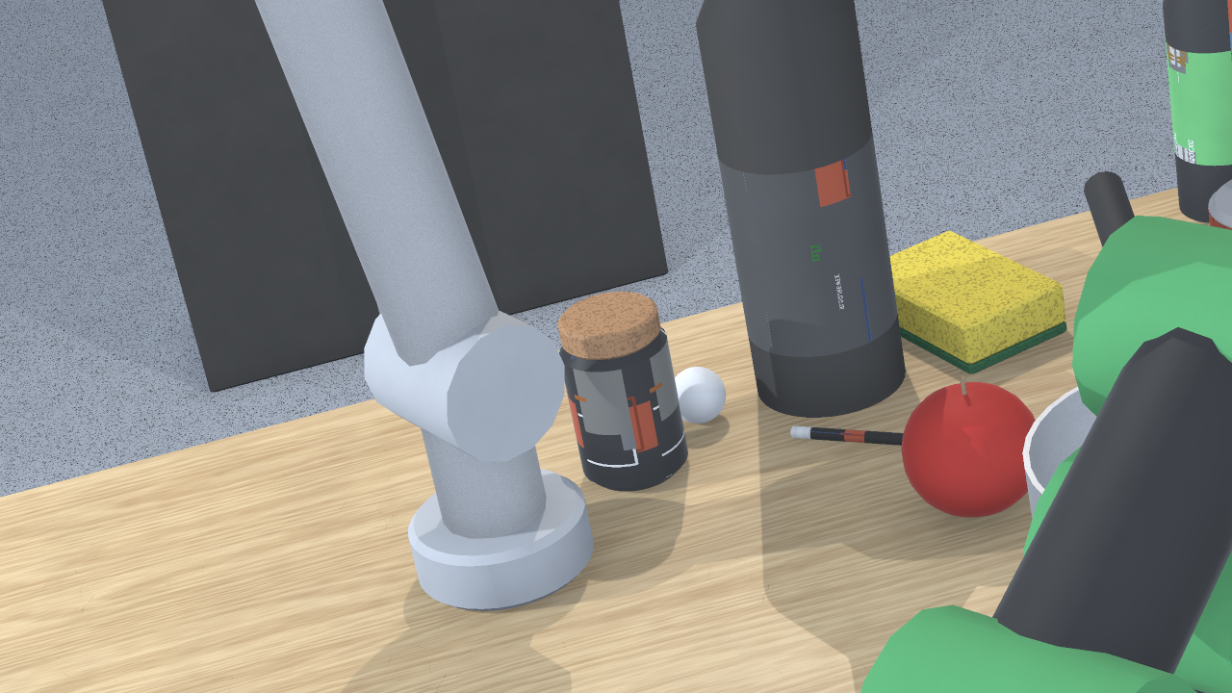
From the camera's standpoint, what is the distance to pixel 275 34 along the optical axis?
49.84 inches

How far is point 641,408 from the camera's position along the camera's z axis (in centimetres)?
146.5

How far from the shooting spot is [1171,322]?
975 mm

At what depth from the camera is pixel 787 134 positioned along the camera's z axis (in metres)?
1.45

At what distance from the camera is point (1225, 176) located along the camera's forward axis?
5.392ft

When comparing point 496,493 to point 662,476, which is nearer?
point 496,493

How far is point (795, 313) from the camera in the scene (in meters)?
1.50

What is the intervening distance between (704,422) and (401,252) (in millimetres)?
285

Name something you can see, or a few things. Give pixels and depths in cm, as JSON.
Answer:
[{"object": "sponge", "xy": [972, 302], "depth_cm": 155.4}]

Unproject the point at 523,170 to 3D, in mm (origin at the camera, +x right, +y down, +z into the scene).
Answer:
(-110, -208, 3152)

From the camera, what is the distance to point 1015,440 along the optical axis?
137.3cm

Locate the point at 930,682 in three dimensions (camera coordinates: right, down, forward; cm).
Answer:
(10.4, 11.1, 88.1)

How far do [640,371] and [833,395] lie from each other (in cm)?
13.1

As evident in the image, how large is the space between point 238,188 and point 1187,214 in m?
1.62

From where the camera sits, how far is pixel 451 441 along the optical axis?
1356 millimetres

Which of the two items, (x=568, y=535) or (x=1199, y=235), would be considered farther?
(x=568, y=535)

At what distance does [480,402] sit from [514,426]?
27 mm

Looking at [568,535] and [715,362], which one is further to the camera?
[715,362]
